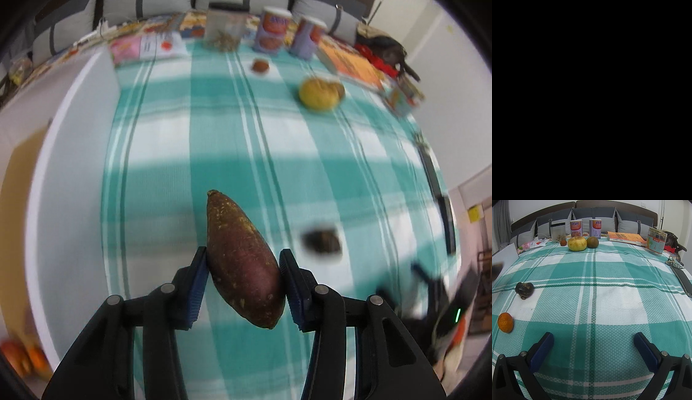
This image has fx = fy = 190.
The estimated depth of the yellow fruit at <320, 92> from the camera is 0.234 m.
distance from the yellow fruit at <320, 92> to the green checked cloth at <190, 145> is roughly 0.204 m
Weighing the sweet potato at <242, 264> against the point at <351, 109> for camera distance, the nearer is the sweet potato at <242, 264>.
